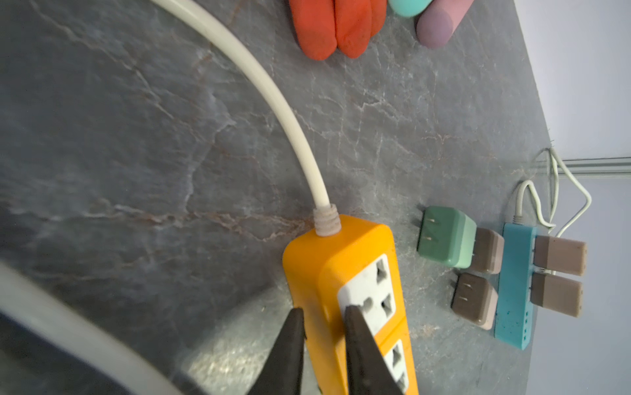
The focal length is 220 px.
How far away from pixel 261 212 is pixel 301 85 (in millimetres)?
63

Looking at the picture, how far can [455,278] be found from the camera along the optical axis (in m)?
0.232

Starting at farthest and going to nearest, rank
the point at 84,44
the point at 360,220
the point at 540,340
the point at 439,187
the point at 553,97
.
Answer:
the point at 540,340, the point at 553,97, the point at 439,187, the point at 360,220, the point at 84,44

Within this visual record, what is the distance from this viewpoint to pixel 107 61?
0.234ft

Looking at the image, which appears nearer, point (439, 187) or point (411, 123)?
point (411, 123)

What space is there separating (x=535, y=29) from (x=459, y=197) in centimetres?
31.6

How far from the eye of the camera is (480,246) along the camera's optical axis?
0.732 feet

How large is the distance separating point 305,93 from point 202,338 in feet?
0.377

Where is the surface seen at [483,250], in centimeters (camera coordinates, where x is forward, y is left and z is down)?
(22.0, -16.4, 5.3)

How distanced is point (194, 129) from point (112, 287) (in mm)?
58

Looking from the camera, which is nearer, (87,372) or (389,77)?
(87,372)

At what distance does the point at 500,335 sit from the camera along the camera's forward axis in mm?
318

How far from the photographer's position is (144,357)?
8.1 cm

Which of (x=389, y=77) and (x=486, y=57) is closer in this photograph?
(x=389, y=77)

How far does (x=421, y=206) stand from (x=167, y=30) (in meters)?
0.188

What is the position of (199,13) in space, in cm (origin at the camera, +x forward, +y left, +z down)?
(8.1, 4.4, -6.2)

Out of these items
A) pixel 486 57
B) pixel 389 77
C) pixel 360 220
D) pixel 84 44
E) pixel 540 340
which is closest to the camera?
pixel 84 44

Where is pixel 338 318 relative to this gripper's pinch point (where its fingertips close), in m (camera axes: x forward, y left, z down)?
(-0.001, -0.009, -0.002)

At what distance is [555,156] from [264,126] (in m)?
0.652

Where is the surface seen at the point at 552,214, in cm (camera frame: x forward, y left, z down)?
(55.7, -58.8, 4.8)

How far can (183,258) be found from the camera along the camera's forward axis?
0.282 ft

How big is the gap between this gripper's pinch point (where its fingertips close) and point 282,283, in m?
0.027

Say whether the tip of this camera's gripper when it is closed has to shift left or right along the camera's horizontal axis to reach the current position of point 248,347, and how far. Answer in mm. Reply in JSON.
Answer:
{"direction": "left", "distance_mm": 32}

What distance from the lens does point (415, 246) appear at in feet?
0.606

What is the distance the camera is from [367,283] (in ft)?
0.341

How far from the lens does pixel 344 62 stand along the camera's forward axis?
0.424ft

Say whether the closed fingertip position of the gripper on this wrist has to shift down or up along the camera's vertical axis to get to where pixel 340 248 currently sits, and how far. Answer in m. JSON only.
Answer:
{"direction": "up", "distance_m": 0.029}
